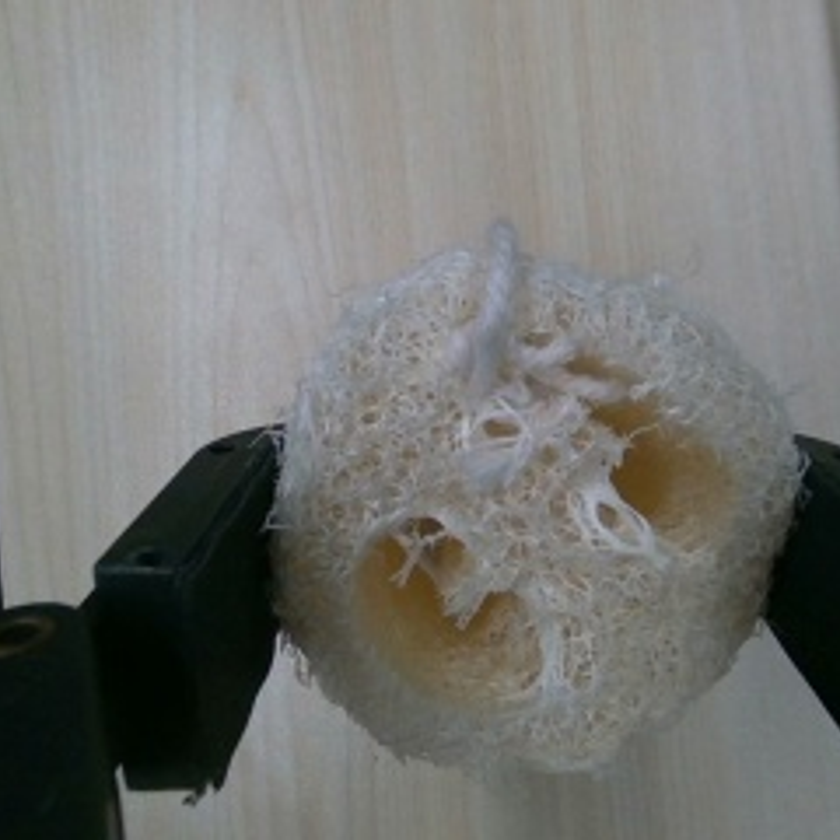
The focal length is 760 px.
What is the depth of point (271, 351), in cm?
18.1
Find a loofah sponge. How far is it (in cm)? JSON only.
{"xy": [537, 484], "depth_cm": 6.9}
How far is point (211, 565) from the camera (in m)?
0.069
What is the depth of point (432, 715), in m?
0.074
